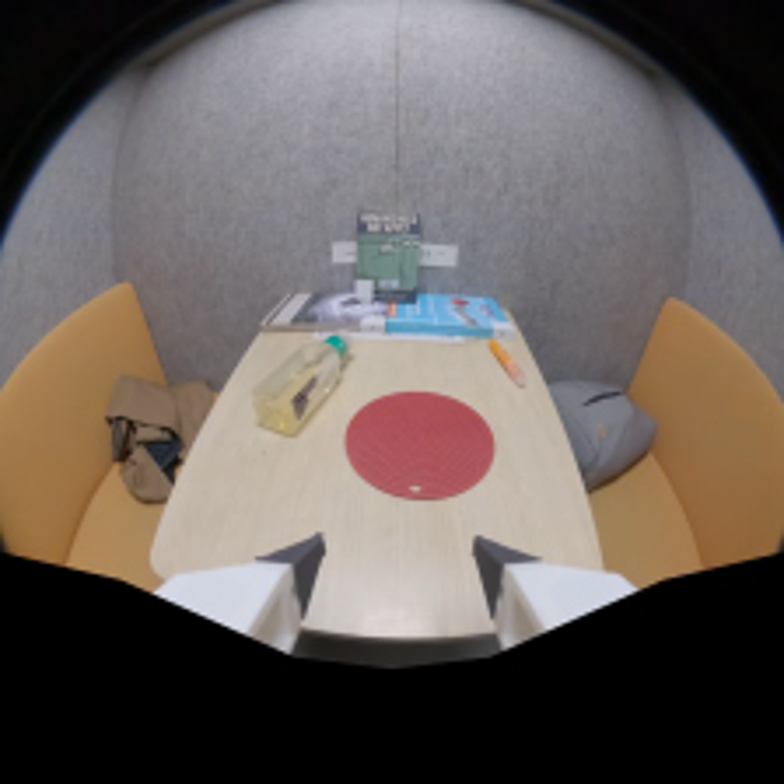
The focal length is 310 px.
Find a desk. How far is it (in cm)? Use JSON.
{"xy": [264, 509], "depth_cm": 27.1}
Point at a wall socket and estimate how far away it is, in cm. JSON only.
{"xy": [439, 253], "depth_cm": 65.4}
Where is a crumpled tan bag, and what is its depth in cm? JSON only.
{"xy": [148, 432], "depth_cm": 59.7}
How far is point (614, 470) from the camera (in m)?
0.56
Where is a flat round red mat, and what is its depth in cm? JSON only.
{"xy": [421, 442], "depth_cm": 34.7}
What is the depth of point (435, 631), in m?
0.18
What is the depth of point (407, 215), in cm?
59.4
